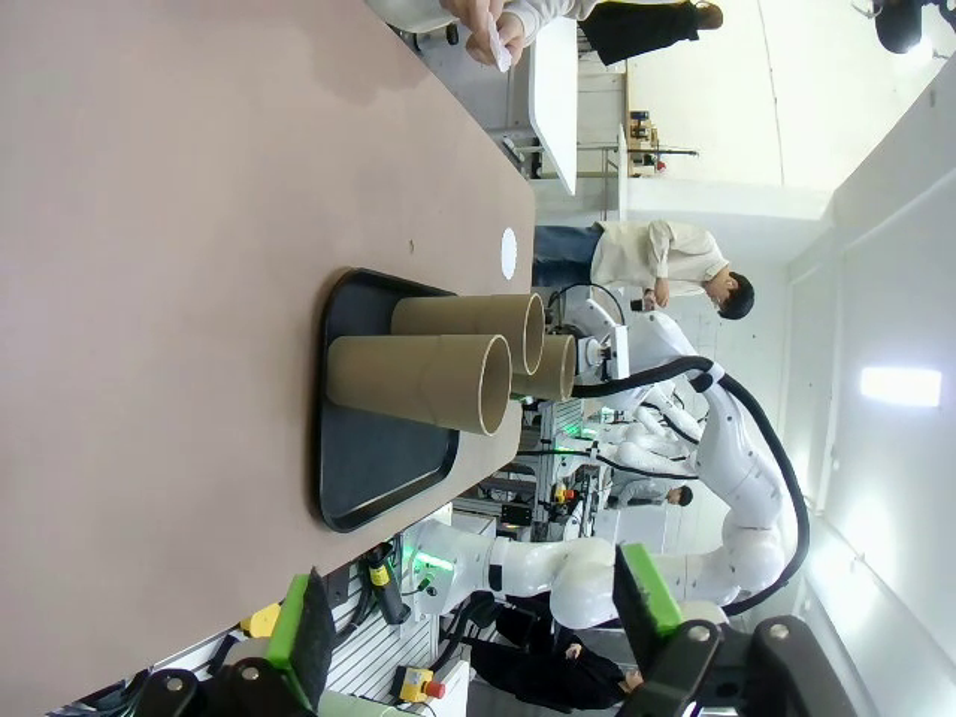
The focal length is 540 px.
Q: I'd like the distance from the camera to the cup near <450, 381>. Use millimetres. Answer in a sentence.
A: Measured from the camera, the cup near <450, 381> is 427 millimetres away.
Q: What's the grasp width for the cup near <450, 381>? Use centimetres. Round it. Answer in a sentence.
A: Edge to edge, the cup near <450, 381> spans 7 centimetres.
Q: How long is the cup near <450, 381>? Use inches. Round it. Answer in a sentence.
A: From one end to the other, the cup near <450, 381> is roughly 7 inches.
